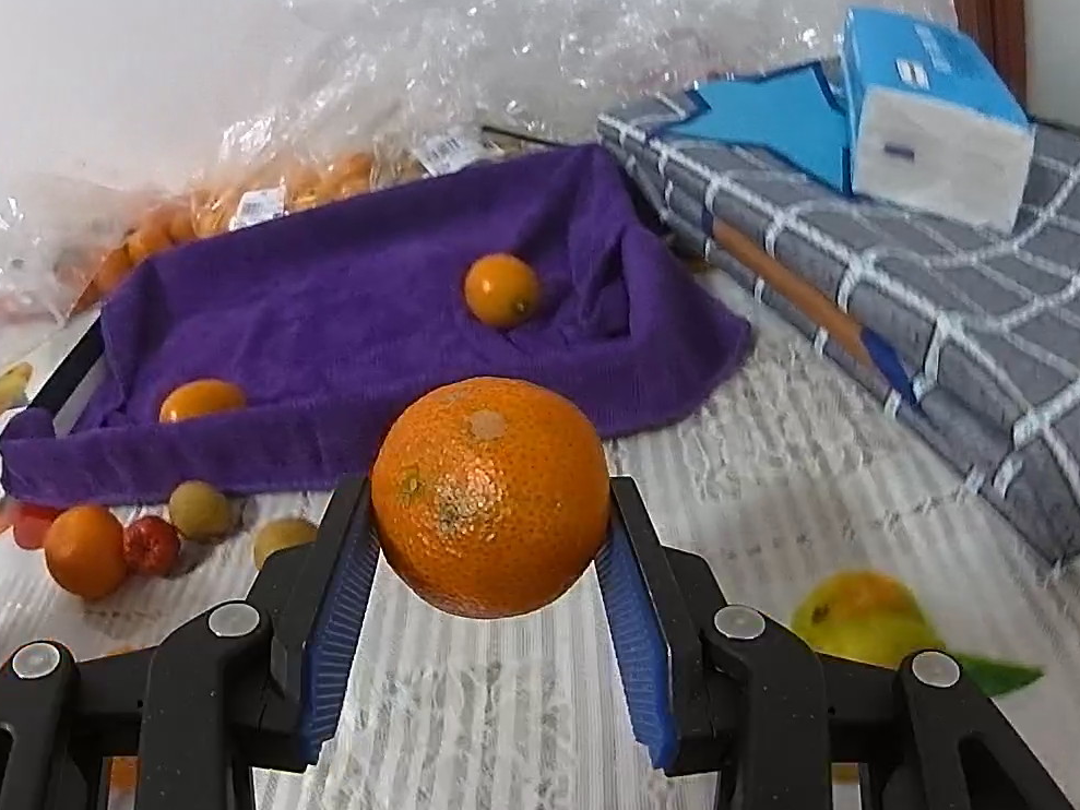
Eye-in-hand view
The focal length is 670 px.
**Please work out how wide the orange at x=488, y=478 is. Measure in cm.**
Something like 4 centimeters.

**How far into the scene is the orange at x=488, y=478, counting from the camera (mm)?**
Roughly 99 millimeters from the viewpoint.

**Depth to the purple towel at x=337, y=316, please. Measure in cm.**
It's roughly 36 centimeters from the lens.

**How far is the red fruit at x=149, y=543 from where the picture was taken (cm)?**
Looks like 23 centimeters.

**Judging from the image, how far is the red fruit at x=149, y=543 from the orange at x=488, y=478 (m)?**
About 0.20 meters.

